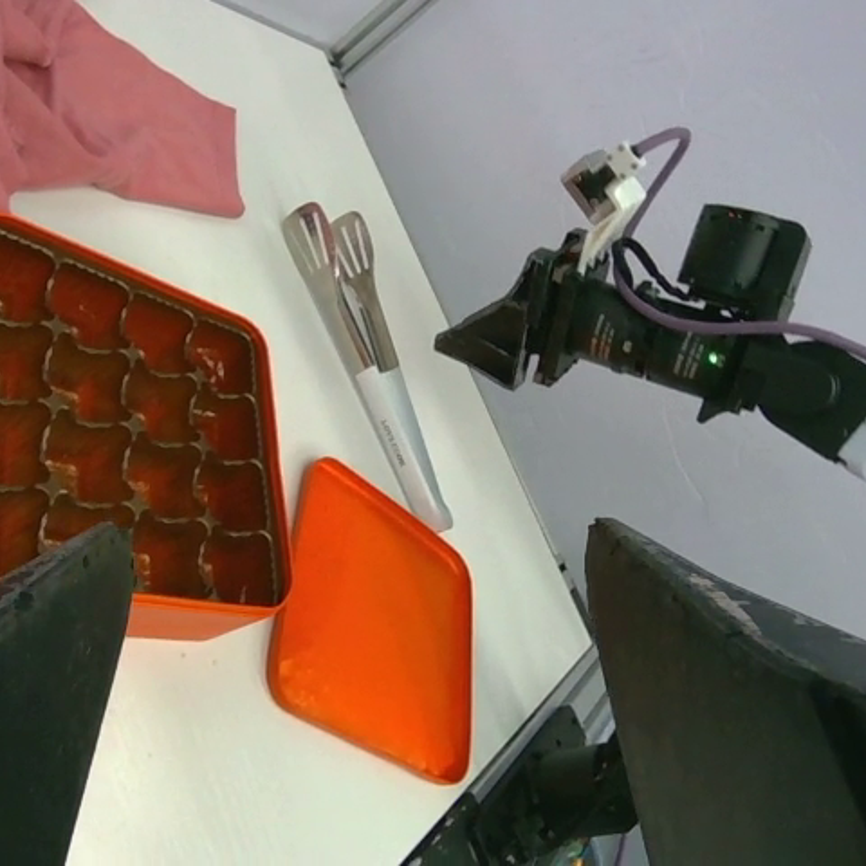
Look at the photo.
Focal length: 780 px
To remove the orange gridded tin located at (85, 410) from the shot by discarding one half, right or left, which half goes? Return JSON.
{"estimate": "left"}
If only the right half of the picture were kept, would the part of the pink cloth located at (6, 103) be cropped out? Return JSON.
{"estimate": "yes"}
